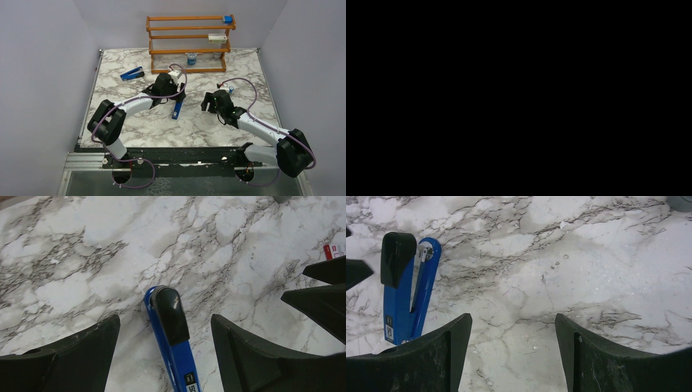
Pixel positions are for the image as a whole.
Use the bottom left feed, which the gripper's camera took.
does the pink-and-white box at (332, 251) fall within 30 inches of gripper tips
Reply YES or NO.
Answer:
YES.
